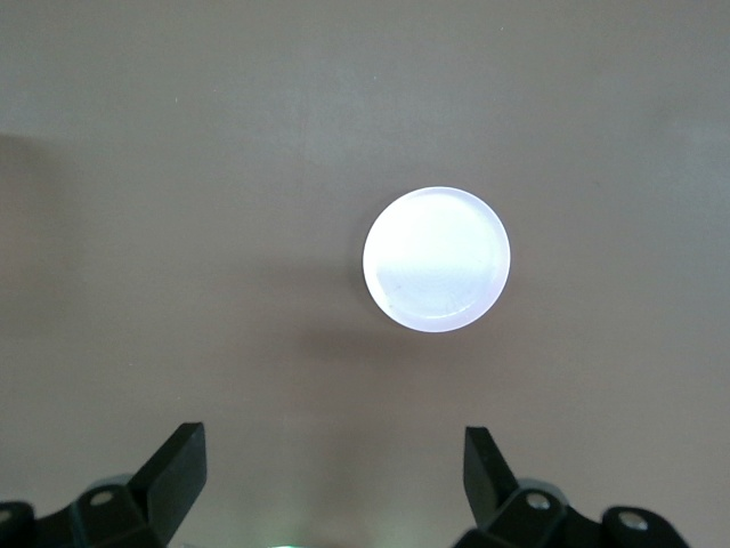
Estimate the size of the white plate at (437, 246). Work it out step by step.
True size ≈ 18.5 cm
Opposite edges: (363, 259), (509, 259)
Size in the image = 509 − 363 = 146 px
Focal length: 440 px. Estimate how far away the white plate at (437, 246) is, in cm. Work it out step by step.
Depth = focal length × true size ÷ size in the image = 440 × 18.5 ÷ 146 = 55.8 cm
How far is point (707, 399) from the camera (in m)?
0.612
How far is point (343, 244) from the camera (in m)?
0.567
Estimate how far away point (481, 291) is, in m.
0.576
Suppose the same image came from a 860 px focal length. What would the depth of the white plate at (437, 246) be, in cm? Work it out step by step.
Depth = focal length × true size ÷ size in the image = 860 × 18.5 ÷ 146 = 109.0 cm
